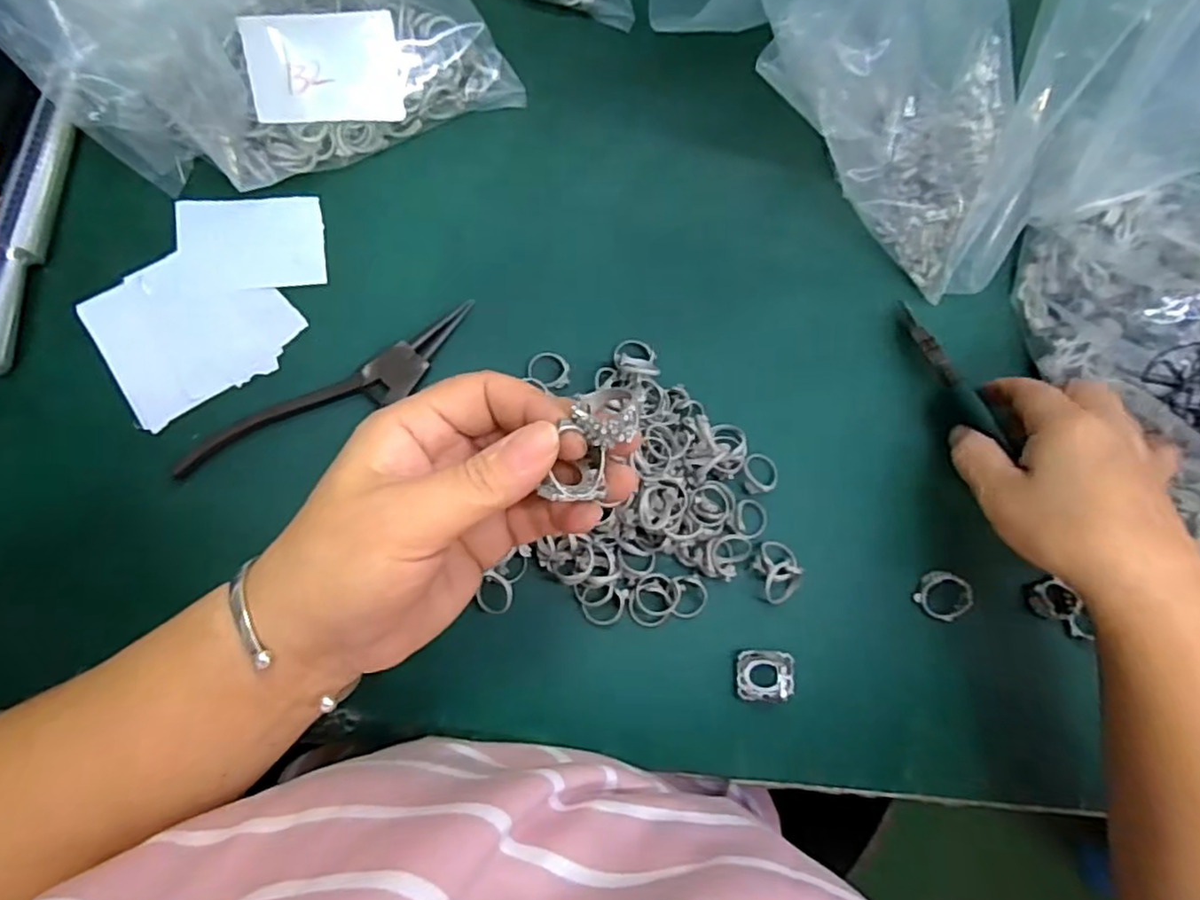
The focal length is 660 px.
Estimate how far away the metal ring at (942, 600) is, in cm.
35.9
